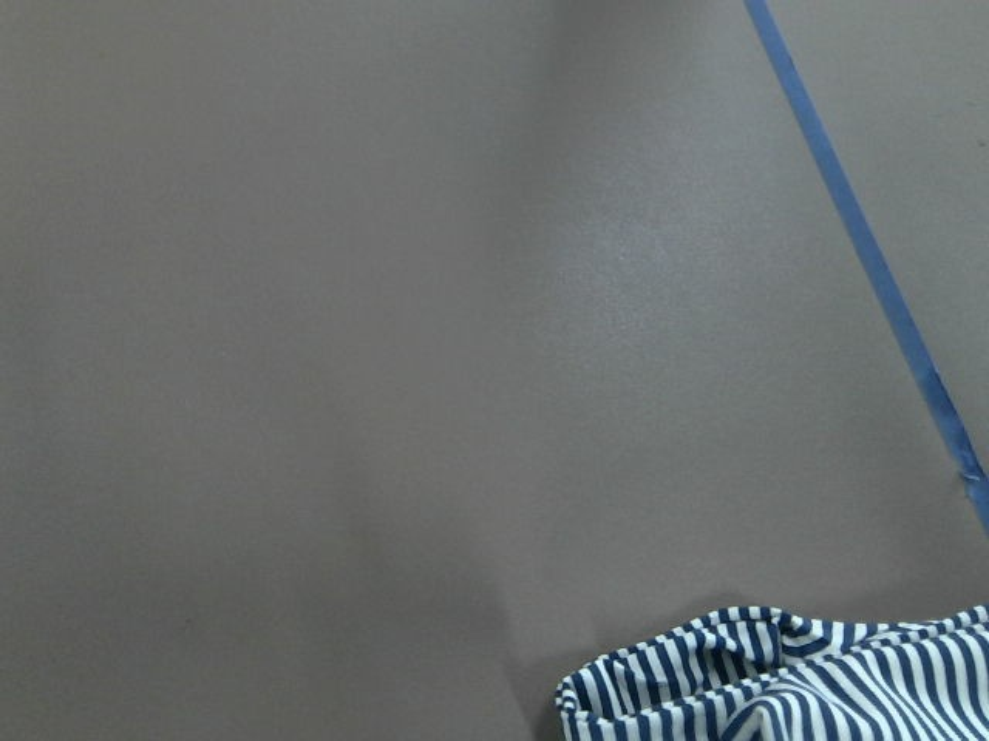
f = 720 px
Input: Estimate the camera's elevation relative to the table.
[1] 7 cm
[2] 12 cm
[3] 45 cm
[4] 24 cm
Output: 4
